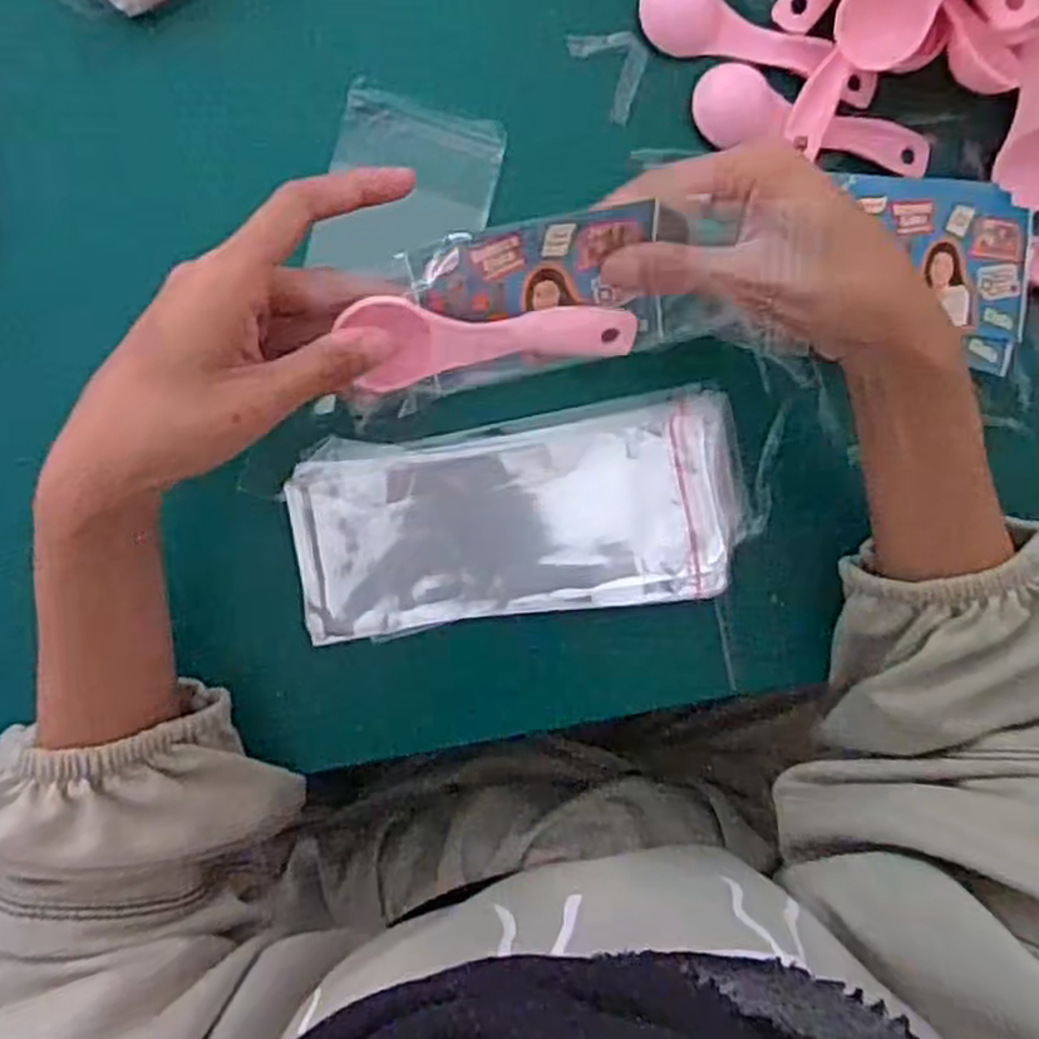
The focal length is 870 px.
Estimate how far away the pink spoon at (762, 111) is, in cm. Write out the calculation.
Opposite edges: (691, 107), (929, 142)
Actual size across the view ≈ 11.0 cm
Apparent size = √((929 - 691)² + (142 - 107)²) = 241 px
Distance = focal length × actual size / apparent size = 870 × 11.0 / 241 = 39.7 cm
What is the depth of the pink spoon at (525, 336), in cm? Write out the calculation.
Opposite edges: (332, 328), (638, 328)
Actual size across the view ≈ 11.4 cm
Apparent size = 638 - 332 = 306 px
Distance = focal length × actual size / apparent size = 870 × 11.4 / 306 = 32.4 cm
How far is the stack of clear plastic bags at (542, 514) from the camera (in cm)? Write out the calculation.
Opposite edges: (296, 555), (744, 487)
Actual size across the view ≈ 20.0 cm
Apparent size = √((744 - 296)² + (555 - 487)²) = 453 px
Distance = focal length × actual size / apparent size = 870 × 20.0 / 453 = 38.4 cm
